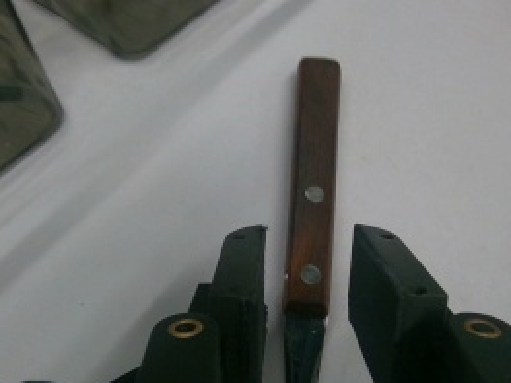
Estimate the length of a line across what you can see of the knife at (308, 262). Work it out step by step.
Actual span ≈ 1.3 cm
Edge pixels: (286, 261), (330, 263)
Apparent span = √((330 − 286)² + (263 − 261)²) = 44 px
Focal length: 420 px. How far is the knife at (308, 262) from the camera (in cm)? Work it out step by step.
Depth = focal length × actual span / apparent span = 420 × 1.3 / 44 = 12.4 cm
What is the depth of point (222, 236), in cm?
13.5
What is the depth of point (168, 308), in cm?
12.4
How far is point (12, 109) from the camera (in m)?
0.127
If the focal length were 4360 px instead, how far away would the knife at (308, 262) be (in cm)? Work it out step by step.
Depth = focal length × actual span / apparent span = 4360 × 1.3 / 44 = 128.8 cm
